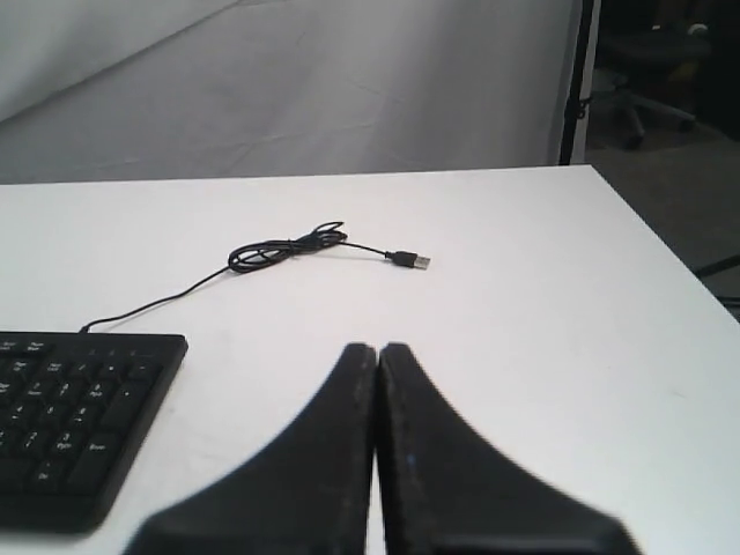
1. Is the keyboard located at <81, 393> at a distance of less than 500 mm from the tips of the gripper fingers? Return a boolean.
true
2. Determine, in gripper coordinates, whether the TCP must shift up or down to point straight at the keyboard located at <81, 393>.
down
